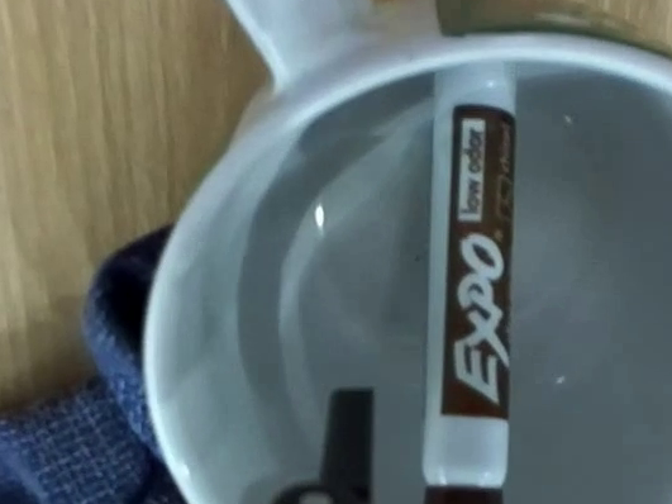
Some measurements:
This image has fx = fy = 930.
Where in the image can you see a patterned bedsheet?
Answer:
I don't see any patterned bedsheet in this image.
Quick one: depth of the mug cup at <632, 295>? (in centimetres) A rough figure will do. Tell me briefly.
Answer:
Looks like 20 cm.
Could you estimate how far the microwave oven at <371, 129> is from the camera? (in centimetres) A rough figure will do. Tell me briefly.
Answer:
I can't see the microwave oven here.
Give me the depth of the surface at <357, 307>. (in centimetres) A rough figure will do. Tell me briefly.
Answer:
Close to 22 cm.
